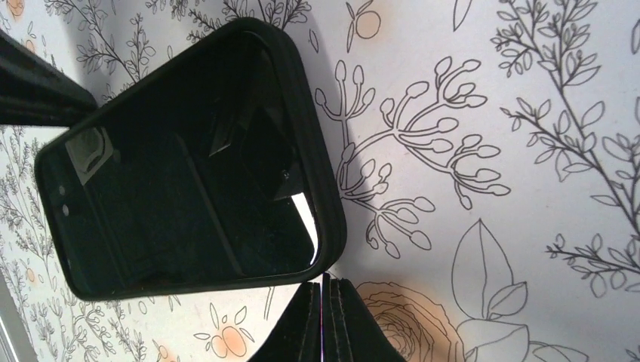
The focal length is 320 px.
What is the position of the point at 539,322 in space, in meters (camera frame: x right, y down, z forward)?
(0.051, 0.033, 0.075)

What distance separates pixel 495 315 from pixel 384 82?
0.212 feet

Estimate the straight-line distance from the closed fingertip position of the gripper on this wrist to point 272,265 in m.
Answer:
0.021

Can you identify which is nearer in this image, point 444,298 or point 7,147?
point 444,298

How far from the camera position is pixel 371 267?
9.3 cm

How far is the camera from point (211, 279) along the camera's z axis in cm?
11.9

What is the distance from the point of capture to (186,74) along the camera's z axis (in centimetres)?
10.8

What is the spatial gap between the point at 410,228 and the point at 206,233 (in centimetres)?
7.3

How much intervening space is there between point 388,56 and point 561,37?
0.119 ft

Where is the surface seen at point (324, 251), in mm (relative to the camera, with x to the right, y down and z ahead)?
(1, 19, 93)

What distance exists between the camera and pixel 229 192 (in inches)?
4.28

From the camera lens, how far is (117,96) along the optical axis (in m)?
0.126

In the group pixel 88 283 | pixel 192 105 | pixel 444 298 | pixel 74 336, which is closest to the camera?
pixel 444 298

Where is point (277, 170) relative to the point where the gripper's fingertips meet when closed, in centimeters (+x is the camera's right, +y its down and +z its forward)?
(-1.5, -3.8, 0.3)

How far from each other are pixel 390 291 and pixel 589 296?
45 millimetres

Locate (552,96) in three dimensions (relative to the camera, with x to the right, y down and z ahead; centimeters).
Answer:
(4.9, -1.8, 6.7)

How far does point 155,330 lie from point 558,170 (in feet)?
0.557

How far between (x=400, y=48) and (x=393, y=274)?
2.35 inches

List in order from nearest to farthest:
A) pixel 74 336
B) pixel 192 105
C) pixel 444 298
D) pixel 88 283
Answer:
pixel 444 298 < pixel 192 105 < pixel 88 283 < pixel 74 336

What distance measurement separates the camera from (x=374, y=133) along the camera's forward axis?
8.7cm

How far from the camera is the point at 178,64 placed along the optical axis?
10.8cm

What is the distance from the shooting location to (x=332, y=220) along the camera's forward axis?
0.092m

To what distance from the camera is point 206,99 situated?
106mm

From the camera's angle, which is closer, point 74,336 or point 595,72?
point 595,72

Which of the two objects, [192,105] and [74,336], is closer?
[192,105]

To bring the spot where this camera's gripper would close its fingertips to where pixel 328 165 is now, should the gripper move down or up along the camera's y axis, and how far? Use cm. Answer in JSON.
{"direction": "up", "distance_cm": 3.9}

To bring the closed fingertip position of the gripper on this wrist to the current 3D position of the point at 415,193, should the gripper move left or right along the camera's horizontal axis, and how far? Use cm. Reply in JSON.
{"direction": "right", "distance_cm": 2.3}
